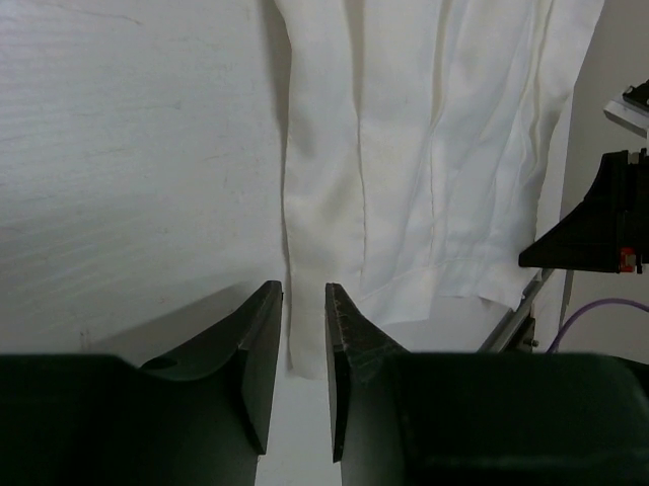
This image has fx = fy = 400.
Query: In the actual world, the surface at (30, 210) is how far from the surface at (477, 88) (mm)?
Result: I'd say 240 mm.
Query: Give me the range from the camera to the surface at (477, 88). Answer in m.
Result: 0.24 m or so.
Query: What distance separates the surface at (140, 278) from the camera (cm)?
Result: 13 cm, roughly.
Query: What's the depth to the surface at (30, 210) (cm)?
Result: 10 cm from the camera.
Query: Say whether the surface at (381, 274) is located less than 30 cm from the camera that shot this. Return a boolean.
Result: True
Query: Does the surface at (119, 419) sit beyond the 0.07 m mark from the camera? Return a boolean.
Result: False
